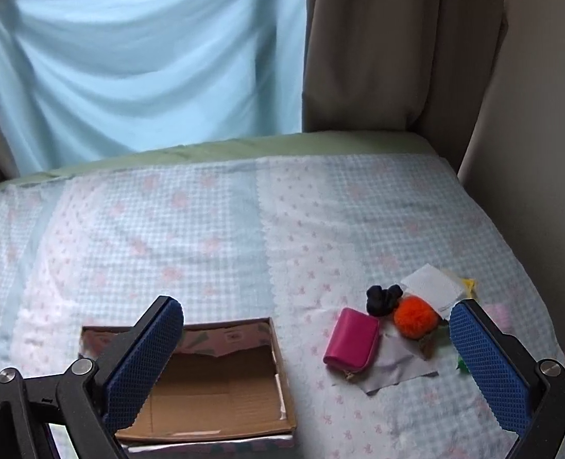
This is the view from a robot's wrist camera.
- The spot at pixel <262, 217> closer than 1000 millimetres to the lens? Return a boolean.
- true
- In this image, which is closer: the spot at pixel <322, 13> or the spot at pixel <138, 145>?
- the spot at pixel <322, 13>
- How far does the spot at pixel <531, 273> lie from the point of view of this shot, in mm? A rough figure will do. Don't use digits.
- six hundred ninety millimetres
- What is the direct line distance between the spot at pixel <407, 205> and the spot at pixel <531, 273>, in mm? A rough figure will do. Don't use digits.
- four hundred forty-seven millimetres
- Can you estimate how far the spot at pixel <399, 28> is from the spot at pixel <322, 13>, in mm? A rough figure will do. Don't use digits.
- two hundred six millimetres
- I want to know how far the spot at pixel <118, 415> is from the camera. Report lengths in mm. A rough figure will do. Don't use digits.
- seventy-one millimetres
